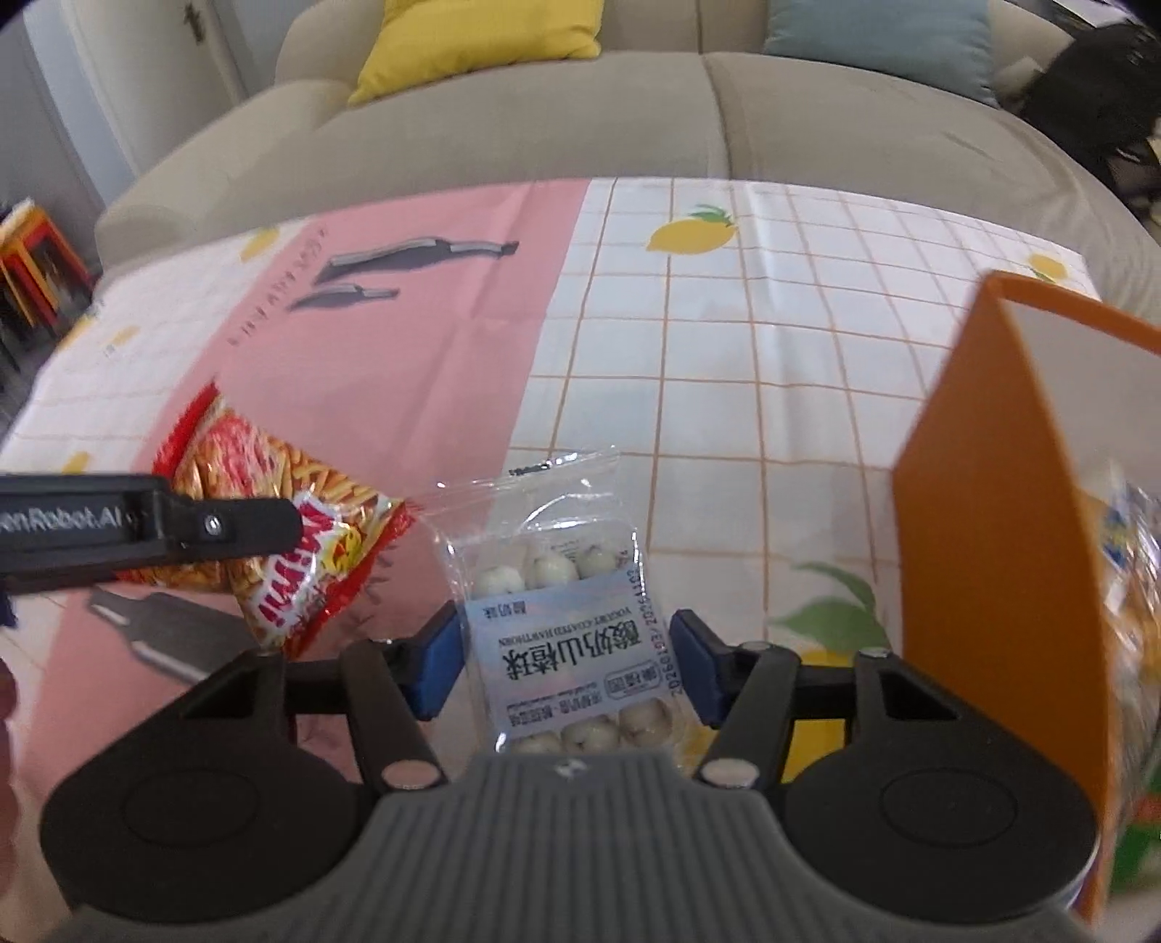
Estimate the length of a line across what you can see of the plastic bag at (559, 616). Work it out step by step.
Physical size ≈ 4.7 cm
Edge pixels: (465, 643), (646, 592)
Size in the image = √((646 - 465)² + (643 - 592)²) = 188 px
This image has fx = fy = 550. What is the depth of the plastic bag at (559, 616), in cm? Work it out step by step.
Distance = focal length · physical size / size in the image = 550 · 4.7 / 188 = 13.8 cm
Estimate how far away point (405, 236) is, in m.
0.409
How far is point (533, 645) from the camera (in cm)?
12.4
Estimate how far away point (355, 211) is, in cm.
46.5
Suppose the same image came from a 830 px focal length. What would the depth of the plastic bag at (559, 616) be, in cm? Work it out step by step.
Distance = focal length · physical size / size in the image = 830 · 4.7 / 188 = 20.8 cm
